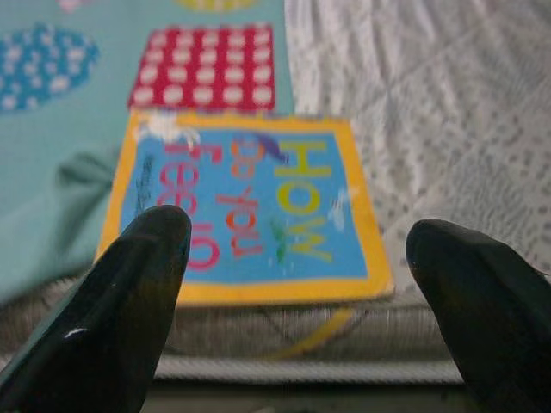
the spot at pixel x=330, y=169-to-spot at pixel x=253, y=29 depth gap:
11.3 cm.
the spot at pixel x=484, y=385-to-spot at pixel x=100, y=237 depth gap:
17.1 cm.
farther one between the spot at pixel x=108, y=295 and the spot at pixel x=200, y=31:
The spot at pixel x=200, y=31.
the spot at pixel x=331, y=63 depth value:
37.5 cm.
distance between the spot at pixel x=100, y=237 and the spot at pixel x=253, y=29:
29.2 cm.
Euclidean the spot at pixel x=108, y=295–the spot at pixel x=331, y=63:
36.8 cm.
